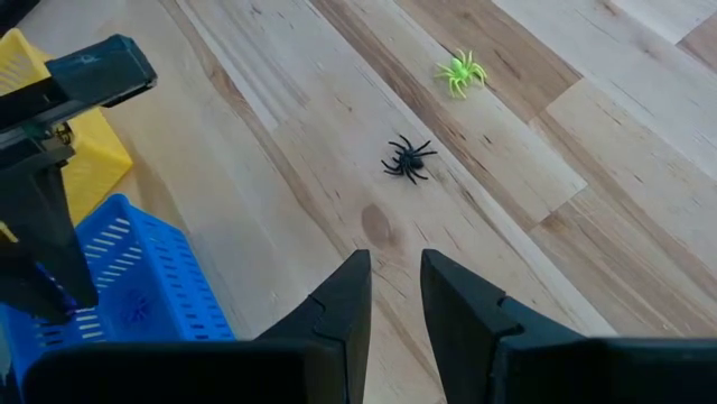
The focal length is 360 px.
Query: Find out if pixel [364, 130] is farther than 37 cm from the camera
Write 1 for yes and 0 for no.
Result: 0
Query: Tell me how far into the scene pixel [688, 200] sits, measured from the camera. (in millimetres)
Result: Depth: 187 mm.
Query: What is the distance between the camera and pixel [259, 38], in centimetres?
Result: Approximately 29.5 cm.
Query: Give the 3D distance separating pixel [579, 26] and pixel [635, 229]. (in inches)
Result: Roughly 5.0 in.
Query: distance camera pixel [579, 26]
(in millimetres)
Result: Roughly 222 mm.
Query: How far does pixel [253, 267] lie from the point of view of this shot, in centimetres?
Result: 25.2 cm, roughly.
